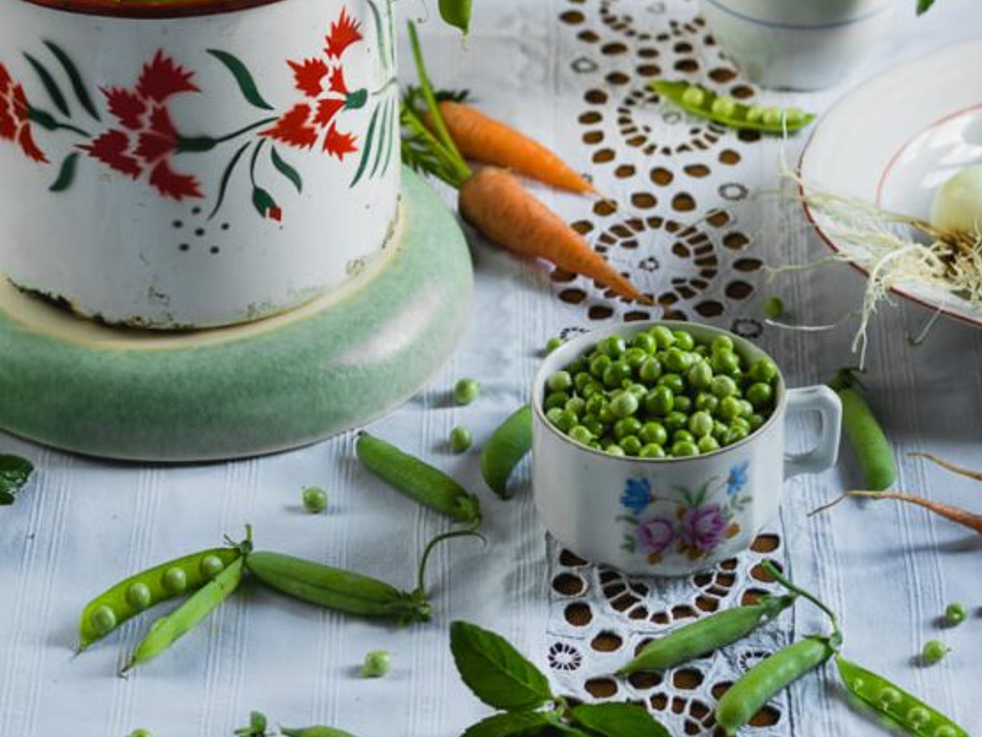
- depth at the white ceramic cup at (x=670, y=486) (inches): 41
- the white ceramic cup at (x=670, y=486) grip opening (inches): 3
